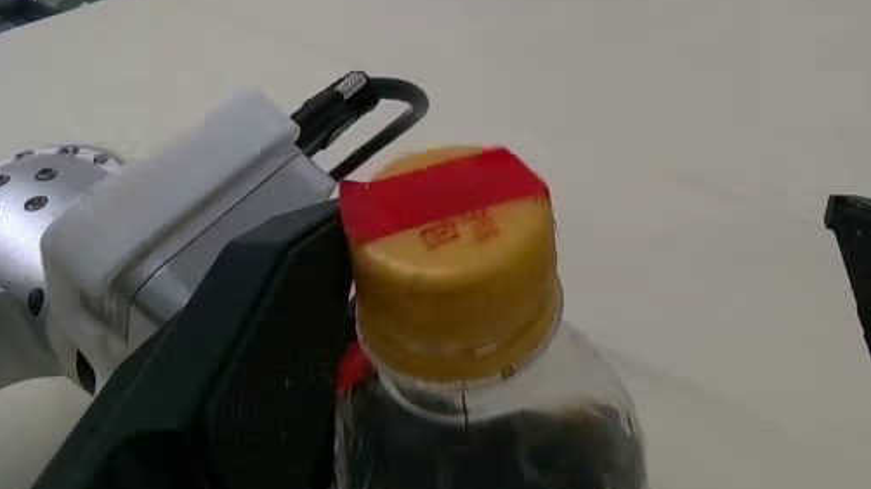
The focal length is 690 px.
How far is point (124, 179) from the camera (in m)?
0.124
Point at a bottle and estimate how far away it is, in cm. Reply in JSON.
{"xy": [490, 441], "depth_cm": 10.3}
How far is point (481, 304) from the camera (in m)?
0.089
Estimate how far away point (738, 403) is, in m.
0.257
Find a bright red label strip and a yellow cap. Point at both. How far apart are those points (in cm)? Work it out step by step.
Bright red label strip: at (386, 207), depth ≈ 9.5 cm
Yellow cap: at (458, 293), depth ≈ 8.7 cm
Gap in the image plane ≈ 1.5 cm
Depth gap = 9.5 - 8.7 = 0.8 cm
Total distance = sqrt(gap in the image plane^2 + depth gap^2) = sqrt(1.5^2 + 0.8^2) = 1.7 cm
